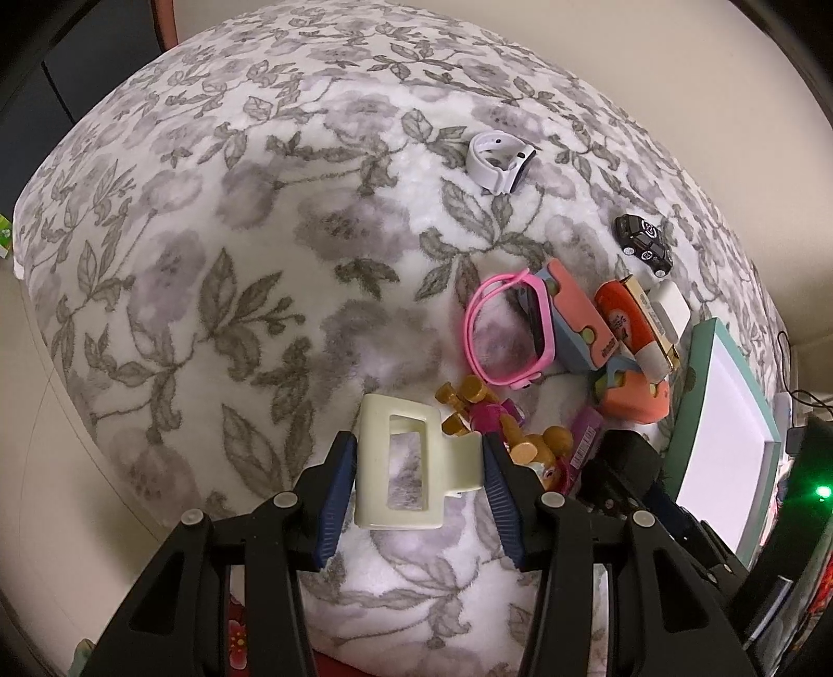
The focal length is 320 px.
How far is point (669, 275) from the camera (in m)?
0.23
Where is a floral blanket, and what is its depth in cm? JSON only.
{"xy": [261, 238], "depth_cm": 16.9}
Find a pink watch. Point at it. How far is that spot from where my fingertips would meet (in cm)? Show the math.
Where the fingertips would meet: pixel (414, 441), depth ≈ 13.1 cm
Pink watch: pixel (545, 339), depth ≈ 14.9 cm
Ahead = object depth - fingertip depth = 14.9 - 13.1 = 1.8 cm
Right of the fingertips ≈ 6.5 cm
Down from the fingertips ≈ -4.4 cm
Distance = √(ahead² + right² + down²) = √(1.8² + 6.5² + (-4.4)²) = 8.1 cm
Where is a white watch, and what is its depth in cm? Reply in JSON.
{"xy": [493, 147], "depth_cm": 21.4}
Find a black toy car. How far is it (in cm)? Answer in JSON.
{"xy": [643, 240], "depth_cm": 20.2}
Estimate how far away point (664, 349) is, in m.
0.18
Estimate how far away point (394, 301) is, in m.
0.17
